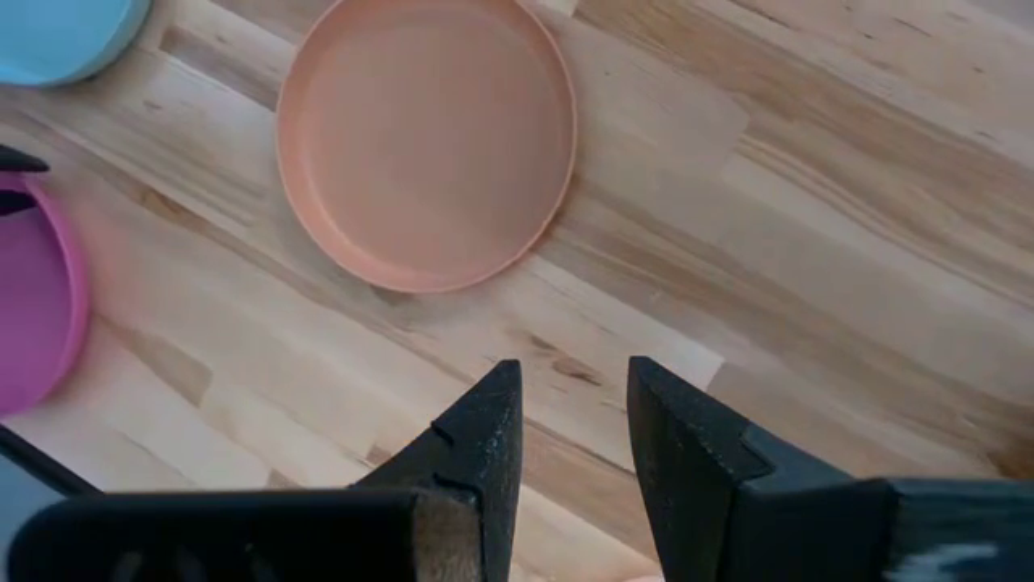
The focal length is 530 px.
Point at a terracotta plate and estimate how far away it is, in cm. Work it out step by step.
Location: (427, 141)
Edge pixels: (278, 147), (575, 147)
Apparent size = 575 - 278 = 297 px
Physical size ≈ 18.8 cm
Depth = focal length × physical size / apparent size = 530 × 18.8 / 297 = 33.5 cm
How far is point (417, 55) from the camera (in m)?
0.322
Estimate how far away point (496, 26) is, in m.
0.310
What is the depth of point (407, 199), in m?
0.332
